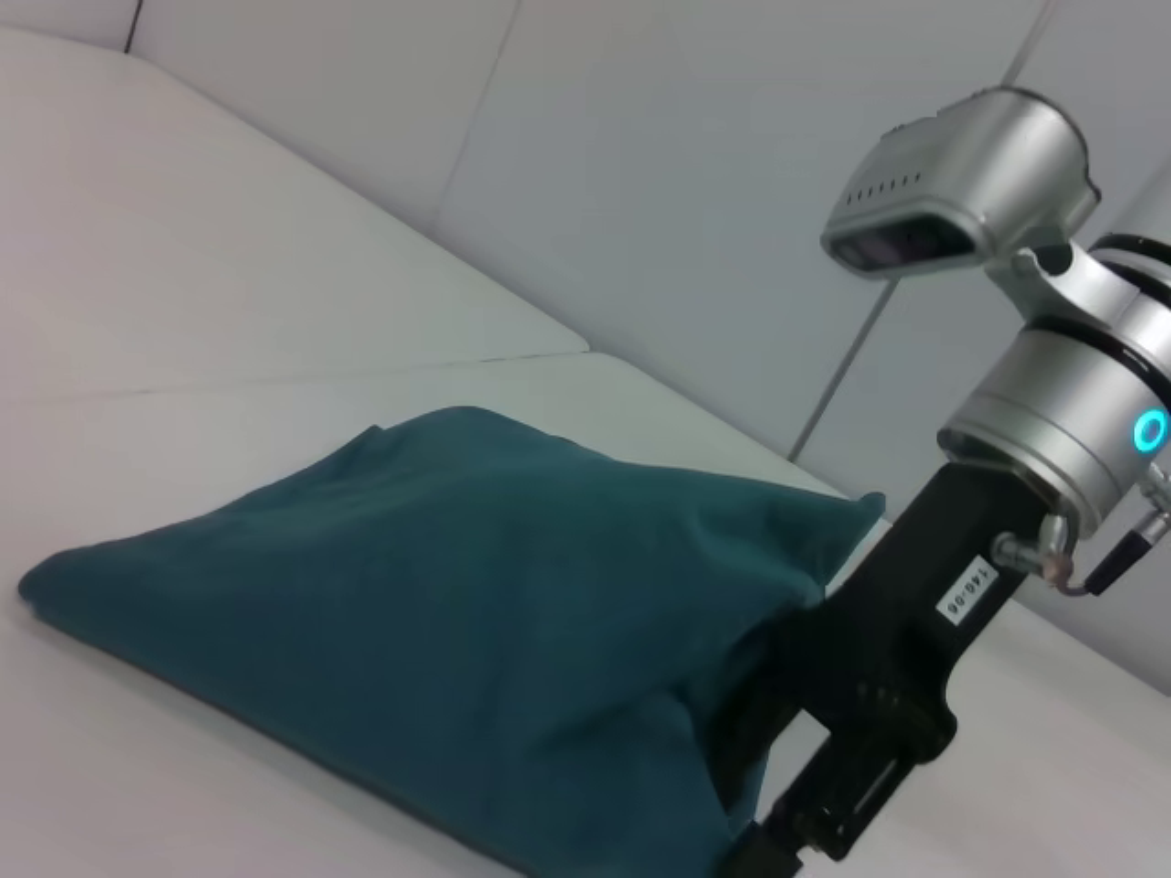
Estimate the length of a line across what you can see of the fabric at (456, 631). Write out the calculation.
True size ~ 22.4 cm
Opposite edges: (83, 548), (726, 691)
Size in pixels = sqrt((726 - 83)**2 + (691 - 548)**2) = 659 px
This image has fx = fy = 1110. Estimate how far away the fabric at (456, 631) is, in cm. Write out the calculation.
Depth = focal length * true size / size in pixels = 1110 * 22.4 / 659 = 37.7 cm
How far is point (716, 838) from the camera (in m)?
0.362
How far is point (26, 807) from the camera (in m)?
0.290
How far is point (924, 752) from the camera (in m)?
0.325
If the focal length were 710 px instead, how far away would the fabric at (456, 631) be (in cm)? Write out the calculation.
Depth = focal length * true size / size in pixels = 710 * 22.4 / 659 = 24.1 cm
